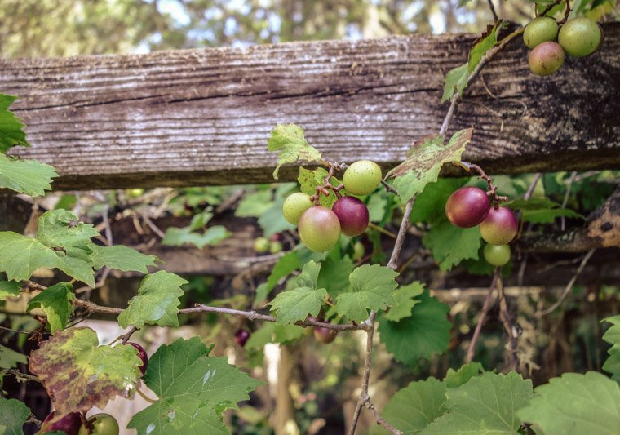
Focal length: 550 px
Which is further into the scene, the green grape leaf seen at column 84, row 370 or the dark red grape seen at column 467, row 206? Use a full sentence. -> Of the green grape leaf seen at column 84, row 370 and the dark red grape seen at column 467, row 206, the one farther from the camera is the dark red grape.
Does the dark red grape seen at column 467, row 206 measure wider than 0.9 cm across? Return a boolean. -> True
open gripper how much for the green grape leaf seen at column 84, row 370? In cm, please. Use a full sentence. -> A grasp on the green grape leaf seen at column 84, row 370 requires a jaw opening of about 5.5 cm.
What's the purple grape seen at column 351, row 215's width? In cm, please. Use a full sentence. -> Width-wise, the purple grape seen at column 351, row 215 comes in at 2.2 cm.
Quick check: how far is the dark red grape seen at column 467, row 206 from the green grape leaf seen at column 84, row 370? In cm, please. Use a full sentence. -> The estimated distance from the green grape leaf seen at column 84, row 370 to the dark red grape seen at column 467, row 206 is 22.4 cm.
Please report the distance between the lens and the unripe green grape seen at column 319, row 228. In cm, please. Use a full sentence. -> The unripe green grape seen at column 319, row 228 lies at roughly 28.5 cm from the camera.
